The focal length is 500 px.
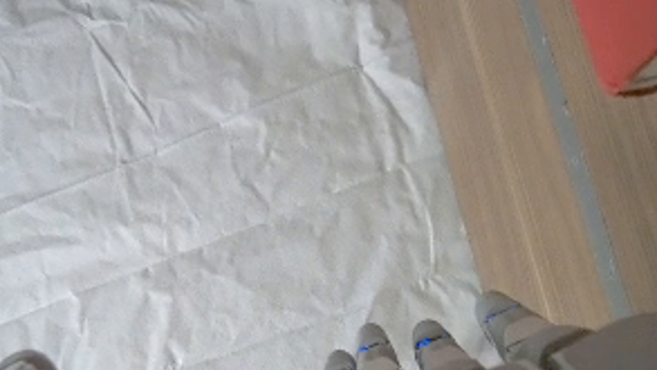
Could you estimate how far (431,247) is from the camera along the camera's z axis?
0.528m

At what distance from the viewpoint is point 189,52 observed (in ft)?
1.984

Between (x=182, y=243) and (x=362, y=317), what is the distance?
21.5 centimetres

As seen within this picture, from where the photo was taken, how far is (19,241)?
1.858ft

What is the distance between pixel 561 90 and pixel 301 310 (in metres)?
0.334

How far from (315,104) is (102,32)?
0.281m

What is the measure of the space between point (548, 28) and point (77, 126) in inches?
20.62

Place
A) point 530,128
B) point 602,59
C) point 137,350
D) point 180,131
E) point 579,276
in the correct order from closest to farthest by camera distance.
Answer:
point 602,59 < point 579,276 < point 530,128 < point 137,350 < point 180,131

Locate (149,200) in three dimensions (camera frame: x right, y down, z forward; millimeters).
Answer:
(-210, 18, 564)

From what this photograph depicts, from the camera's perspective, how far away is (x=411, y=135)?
559 mm

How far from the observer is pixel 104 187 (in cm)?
57.3

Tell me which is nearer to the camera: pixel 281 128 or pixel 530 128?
pixel 530 128

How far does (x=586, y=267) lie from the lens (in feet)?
0.905

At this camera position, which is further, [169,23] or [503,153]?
[169,23]

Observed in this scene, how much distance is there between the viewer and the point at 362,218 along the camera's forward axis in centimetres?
54.2

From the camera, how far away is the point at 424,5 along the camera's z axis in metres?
0.503

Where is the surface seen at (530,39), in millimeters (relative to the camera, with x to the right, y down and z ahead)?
(104, -67, 293)

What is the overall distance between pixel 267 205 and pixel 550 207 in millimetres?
314

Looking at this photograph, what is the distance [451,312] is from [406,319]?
45mm

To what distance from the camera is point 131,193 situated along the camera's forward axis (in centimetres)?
56.8

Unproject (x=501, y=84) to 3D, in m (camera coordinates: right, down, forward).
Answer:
(0.108, -0.056, 0.348)

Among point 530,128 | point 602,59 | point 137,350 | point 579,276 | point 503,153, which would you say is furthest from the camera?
point 137,350
